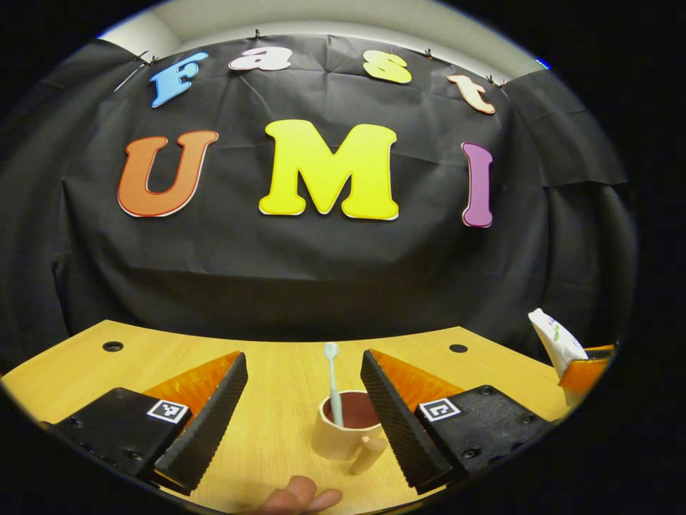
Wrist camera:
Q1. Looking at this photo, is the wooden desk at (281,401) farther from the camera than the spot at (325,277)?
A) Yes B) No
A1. B

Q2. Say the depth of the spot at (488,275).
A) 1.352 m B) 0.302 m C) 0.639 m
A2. C

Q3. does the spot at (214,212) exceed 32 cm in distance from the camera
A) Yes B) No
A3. A

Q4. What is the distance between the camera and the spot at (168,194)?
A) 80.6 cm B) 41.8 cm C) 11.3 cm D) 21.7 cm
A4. B

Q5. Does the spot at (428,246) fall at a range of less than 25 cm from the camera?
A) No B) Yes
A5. A

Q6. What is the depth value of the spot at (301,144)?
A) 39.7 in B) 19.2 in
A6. B

